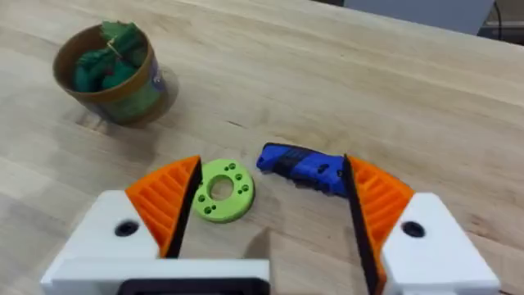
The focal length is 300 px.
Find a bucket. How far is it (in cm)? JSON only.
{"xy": [129, 103], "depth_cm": 41.5}
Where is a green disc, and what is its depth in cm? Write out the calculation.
Position in the image: (224, 210)
Endpoints: (216, 222), (234, 161)
Span in pixels = sqrt((234 - 216)^2 + (222 - 161)^2) = 64 px
Physical span ≈ 8.2 cm
Depth = focal length * physical span / span in pixels = 300 * 8.2 / 64 = 38.4 cm
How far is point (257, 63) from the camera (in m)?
0.49
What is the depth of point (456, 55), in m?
0.48
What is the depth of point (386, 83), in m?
0.46
